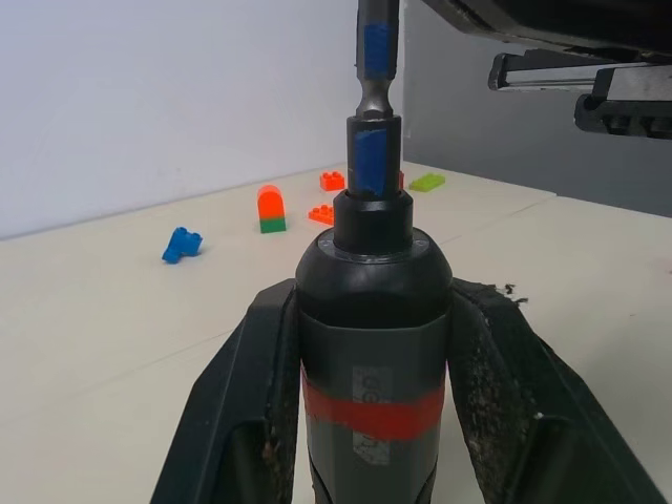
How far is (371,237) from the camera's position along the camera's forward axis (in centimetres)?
8.1

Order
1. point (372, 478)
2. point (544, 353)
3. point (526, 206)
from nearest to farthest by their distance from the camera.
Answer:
point (544, 353)
point (372, 478)
point (526, 206)

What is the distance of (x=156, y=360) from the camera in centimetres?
30.2

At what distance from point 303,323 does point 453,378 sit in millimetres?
34

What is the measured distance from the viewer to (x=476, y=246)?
451mm

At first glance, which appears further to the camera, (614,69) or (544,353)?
(614,69)

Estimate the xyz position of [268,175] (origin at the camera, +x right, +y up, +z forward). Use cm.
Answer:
(-12.2, 14.1, 74.4)

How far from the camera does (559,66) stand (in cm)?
11.3

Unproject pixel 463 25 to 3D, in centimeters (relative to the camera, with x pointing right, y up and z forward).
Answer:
(2.2, 4.1, 7.2)

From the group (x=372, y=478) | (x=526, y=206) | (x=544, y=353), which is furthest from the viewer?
(x=526, y=206)

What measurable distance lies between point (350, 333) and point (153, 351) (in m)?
0.278

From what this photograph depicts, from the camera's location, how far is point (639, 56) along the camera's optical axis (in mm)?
88

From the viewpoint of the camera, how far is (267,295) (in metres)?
0.089

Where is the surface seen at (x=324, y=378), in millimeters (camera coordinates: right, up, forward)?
(-2, -26, 87)

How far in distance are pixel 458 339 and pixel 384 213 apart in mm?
30

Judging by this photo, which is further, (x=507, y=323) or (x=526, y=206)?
(x=526, y=206)

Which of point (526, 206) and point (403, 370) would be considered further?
point (526, 206)

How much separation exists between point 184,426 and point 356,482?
48mm

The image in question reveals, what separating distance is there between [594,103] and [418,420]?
0.086m

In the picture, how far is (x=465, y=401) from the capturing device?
81mm

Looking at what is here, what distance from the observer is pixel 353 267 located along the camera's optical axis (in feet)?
0.263

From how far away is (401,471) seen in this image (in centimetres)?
9.0
